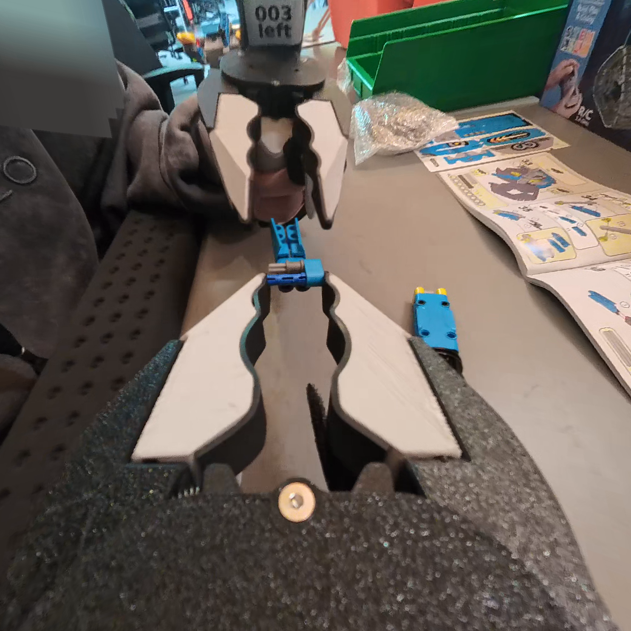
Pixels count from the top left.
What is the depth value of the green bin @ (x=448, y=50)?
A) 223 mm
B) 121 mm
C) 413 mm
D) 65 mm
C
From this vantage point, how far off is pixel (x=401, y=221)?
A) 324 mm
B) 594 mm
A
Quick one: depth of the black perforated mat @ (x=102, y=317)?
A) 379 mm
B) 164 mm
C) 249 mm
C
